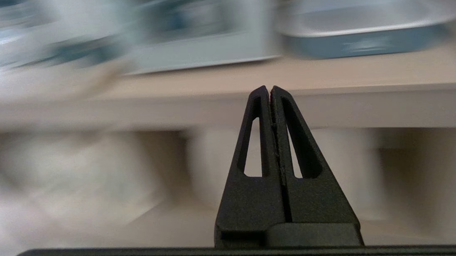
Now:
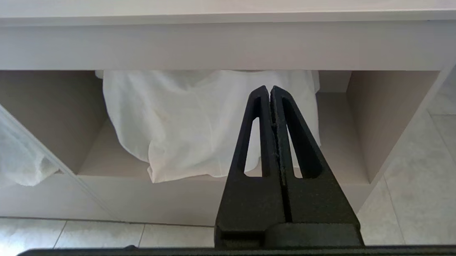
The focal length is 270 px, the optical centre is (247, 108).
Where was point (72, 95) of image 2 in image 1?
[161, 150]
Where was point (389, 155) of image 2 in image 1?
[437, 205]
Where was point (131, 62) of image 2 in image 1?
[217, 124]
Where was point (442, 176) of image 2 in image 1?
out of view
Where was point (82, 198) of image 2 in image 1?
[158, 241]
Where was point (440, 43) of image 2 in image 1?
[455, 104]
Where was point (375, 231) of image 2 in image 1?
out of view
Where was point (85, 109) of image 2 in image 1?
[169, 162]
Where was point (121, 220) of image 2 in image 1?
out of view
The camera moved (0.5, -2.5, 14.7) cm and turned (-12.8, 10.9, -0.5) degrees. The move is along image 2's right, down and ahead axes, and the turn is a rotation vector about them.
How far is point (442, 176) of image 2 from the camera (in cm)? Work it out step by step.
In image 1: out of view, so can't triangulate
Estimated depth ~ 113.8 cm
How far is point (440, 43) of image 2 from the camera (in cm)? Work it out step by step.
In image 1: (455, 104)
Lens distortion: small
With the camera's turn undone = (455, 104) rotated by (12.8, -10.9, 0.5) degrees = (387, 48)
Parallax in x = 387 - 440 = -53 px
Pixels from centre = 387 - 247 = 140 px
Depth = (focal length * move right - pixels from centre * move ahead) / parallax = (270 * 0.5 - 140 * 14.7) / (-53) = (135 - 2058) / (-53) = -1923 / (-53) = 36.3 cm
